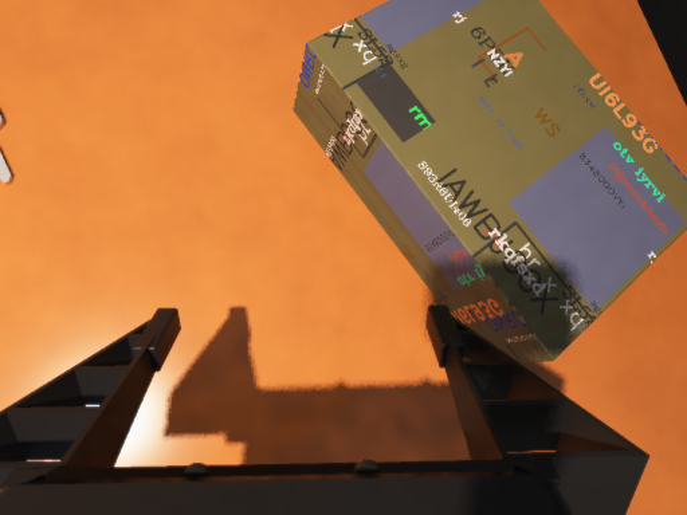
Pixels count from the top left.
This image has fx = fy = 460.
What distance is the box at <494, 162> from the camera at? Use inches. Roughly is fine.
9
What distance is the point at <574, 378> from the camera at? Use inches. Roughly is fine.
11
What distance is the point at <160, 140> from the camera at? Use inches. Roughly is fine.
10
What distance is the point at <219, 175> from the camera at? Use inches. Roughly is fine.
10
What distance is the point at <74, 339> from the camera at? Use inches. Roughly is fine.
9
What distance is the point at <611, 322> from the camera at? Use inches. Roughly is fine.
11
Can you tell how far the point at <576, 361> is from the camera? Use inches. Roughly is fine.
11
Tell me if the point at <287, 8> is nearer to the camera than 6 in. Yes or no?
no
